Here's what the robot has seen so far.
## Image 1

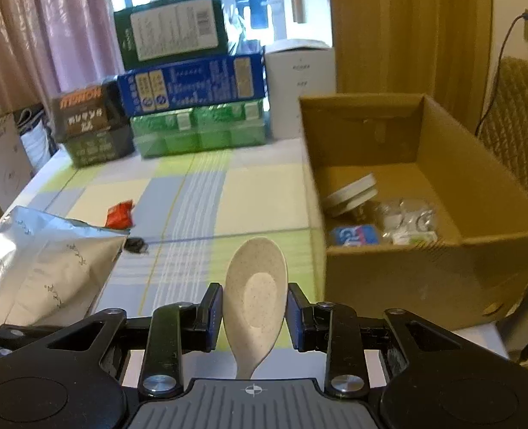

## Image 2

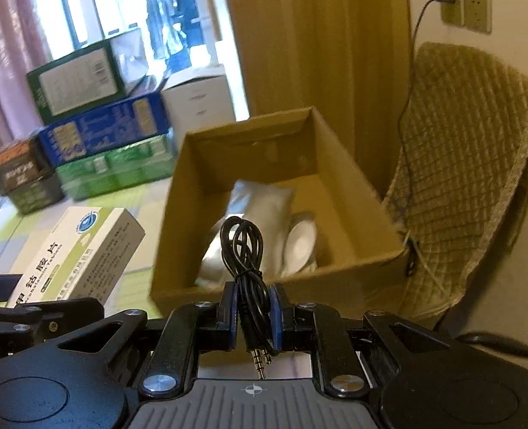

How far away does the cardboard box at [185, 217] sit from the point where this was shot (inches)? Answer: approximately 16.0 inches
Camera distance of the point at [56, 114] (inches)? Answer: approximately 20.7 inches
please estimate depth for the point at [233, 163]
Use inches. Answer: approximately 21.3 inches
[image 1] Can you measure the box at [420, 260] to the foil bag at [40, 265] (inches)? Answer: approximately 9.6 inches
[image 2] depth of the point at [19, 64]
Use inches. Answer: approximately 46.0 inches
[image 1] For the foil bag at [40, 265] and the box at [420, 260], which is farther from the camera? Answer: the box
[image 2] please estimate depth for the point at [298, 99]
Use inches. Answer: approximately 32.0 inches
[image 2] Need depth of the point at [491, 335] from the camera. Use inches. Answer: approximately 12.0 inches
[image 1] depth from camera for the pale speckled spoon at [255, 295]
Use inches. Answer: approximately 5.8 inches
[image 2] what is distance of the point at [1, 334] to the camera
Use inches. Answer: approximately 3.2 inches
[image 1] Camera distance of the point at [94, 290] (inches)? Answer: approximately 6.7 inches
